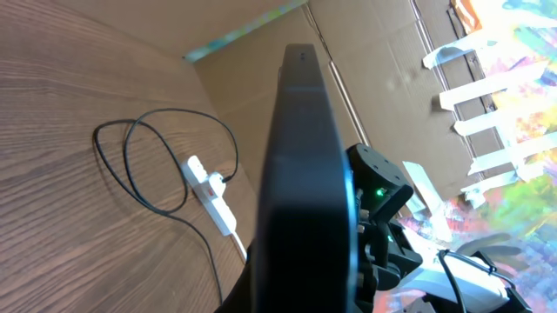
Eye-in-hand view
The range from the camera to the spot at pixel (480, 40) is 89.1 cm.
The range from the camera to the spot at pixel (110, 116) is 48.2 cm.
The distance between the lens and the spot at pixel (270, 24) is 97.4 cm.
The direct distance between the spot at pixel (110, 116) and the spot at pixel (480, 40) works out to 106.2 cm.
The range from the camera to the spot at pixel (387, 12) is 90.9 cm.
Measured from the camera, the spot at pixel (479, 51) is 89.6 cm away.
The spot at pixel (241, 84) is at a depth of 102.1 cm.
The camera is separated from the spot at pixel (339, 71) by 95.5 cm.
